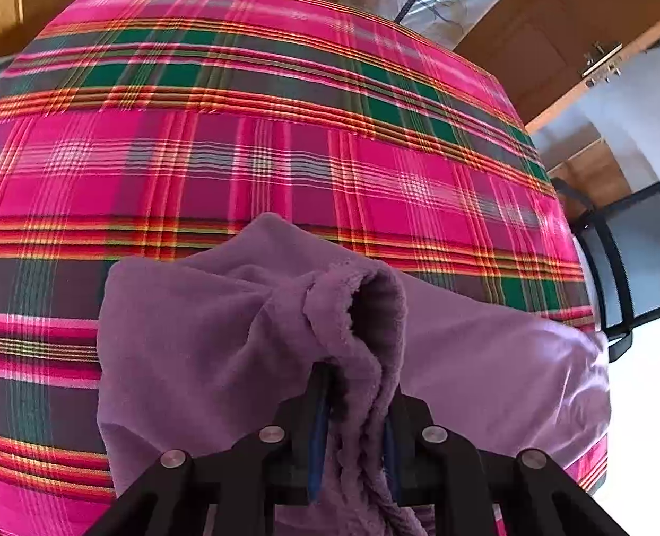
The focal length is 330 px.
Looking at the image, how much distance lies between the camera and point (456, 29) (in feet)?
4.424

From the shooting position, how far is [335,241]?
228 millimetres

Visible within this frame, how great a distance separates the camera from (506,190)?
0.345m

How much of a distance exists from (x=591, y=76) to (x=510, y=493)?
1.016 m

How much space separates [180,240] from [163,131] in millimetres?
95

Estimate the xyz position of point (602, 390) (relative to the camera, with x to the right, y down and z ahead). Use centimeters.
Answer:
(34.6, 15.4, 28.3)

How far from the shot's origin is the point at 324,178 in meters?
0.245

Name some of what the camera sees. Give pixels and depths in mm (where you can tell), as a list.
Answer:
- wooden door (571, 20)
- black chair (645, 254)
- pink plaid bedspread (200, 153): 213 mm
- purple fleece garment (189, 339): 148 mm

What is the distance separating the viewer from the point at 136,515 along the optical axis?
0.157ft

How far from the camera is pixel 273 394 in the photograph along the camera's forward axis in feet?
0.477

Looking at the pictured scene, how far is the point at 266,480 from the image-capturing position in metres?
0.064

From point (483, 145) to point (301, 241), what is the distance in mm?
309

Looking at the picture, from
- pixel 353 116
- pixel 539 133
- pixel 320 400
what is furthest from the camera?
pixel 539 133

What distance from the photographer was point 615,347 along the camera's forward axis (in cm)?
60.6

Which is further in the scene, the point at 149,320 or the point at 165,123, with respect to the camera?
the point at 165,123

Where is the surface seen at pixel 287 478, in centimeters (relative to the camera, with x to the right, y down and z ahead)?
(-1.1, 5.1, 6.7)

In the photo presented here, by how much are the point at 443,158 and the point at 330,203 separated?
0.517 ft
